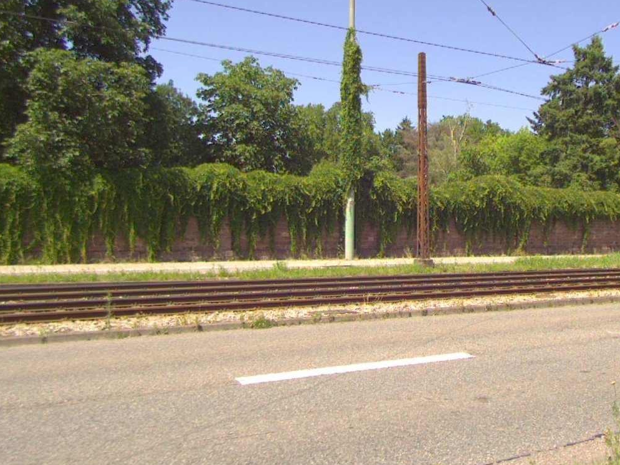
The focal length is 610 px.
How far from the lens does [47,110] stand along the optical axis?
809 inches

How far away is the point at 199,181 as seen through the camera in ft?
73.1

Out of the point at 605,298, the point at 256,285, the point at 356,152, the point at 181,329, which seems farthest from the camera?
the point at 356,152

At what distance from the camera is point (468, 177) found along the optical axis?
27890 millimetres

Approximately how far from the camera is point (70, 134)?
20.6 m

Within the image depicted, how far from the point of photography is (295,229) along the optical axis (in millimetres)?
24271

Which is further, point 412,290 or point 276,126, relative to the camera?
point 276,126

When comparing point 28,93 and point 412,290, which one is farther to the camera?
point 28,93

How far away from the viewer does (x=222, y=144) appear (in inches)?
1064

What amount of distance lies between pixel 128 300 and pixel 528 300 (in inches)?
311

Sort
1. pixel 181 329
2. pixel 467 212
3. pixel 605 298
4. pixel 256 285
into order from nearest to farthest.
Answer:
1. pixel 181 329
2. pixel 605 298
3. pixel 256 285
4. pixel 467 212

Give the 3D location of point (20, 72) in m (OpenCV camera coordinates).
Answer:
(-10.61, -5.69, 24.05)

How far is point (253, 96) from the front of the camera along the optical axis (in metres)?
26.0

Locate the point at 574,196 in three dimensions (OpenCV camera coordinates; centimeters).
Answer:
(1378, -181, 3068)

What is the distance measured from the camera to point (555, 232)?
100 ft

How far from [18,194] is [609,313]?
17396mm

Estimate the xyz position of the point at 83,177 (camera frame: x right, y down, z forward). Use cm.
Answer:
(-723, -172, 2074)

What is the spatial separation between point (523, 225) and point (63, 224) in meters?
20.2

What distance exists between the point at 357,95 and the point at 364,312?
15.7 meters

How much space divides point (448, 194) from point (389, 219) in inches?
129

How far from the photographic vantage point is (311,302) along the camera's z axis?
1205 cm

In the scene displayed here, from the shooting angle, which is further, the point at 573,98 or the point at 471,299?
the point at 573,98

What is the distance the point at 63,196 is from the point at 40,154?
140cm
